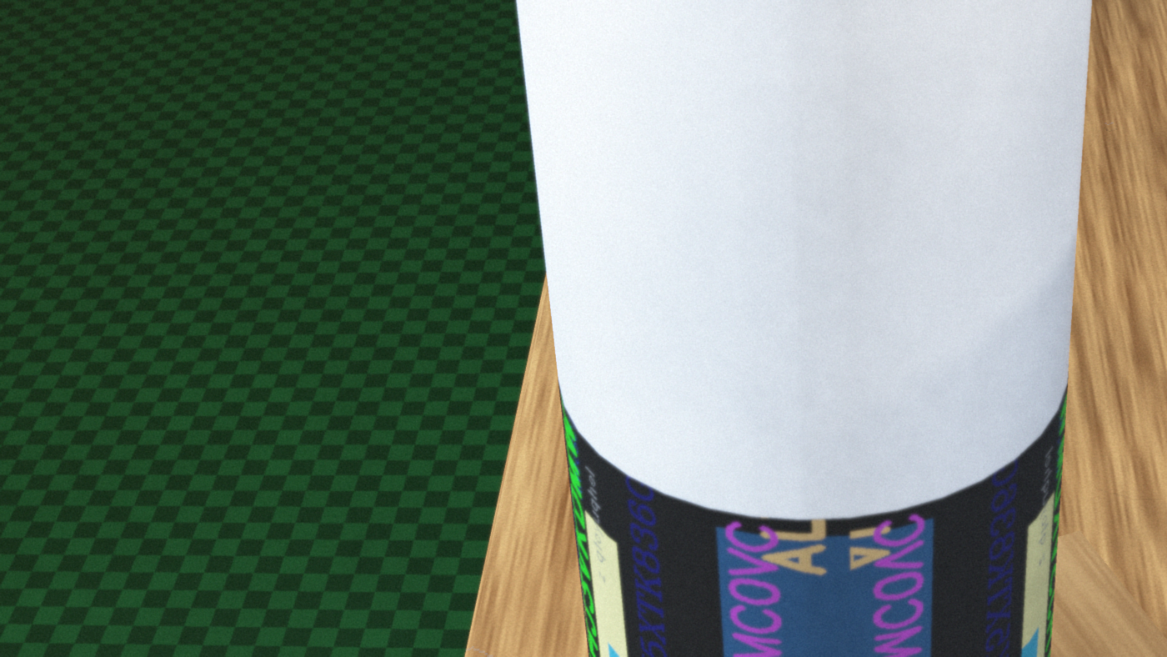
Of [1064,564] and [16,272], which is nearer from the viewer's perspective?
[1064,564]

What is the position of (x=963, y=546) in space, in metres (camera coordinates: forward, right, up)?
(0.336, 0.062, -0.035)

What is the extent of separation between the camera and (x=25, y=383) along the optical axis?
77.89 inches

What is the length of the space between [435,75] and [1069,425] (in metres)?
1.89

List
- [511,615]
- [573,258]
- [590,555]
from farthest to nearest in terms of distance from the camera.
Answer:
[511,615]
[590,555]
[573,258]

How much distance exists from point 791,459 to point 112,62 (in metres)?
2.31

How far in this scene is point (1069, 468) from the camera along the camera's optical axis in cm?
57.1

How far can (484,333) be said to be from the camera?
1984 mm

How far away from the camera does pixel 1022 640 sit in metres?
0.36

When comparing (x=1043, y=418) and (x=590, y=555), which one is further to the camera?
(x=590, y=555)

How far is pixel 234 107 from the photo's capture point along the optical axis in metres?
2.40

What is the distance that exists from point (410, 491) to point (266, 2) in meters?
1.02

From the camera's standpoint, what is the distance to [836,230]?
295 mm

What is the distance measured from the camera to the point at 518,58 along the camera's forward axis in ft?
8.01

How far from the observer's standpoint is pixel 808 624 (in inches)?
13.34

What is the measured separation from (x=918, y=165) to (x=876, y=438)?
4.7cm

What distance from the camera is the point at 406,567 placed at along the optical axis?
67.58 inches

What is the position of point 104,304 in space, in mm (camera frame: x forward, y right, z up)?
(2081, -480, 24)

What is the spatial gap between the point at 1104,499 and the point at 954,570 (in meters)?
0.23

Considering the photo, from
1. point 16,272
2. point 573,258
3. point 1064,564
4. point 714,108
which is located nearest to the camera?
point 714,108

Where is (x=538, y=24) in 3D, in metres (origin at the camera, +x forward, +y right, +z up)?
(0.305, -0.007, 0.045)

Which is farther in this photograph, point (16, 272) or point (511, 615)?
point (16, 272)
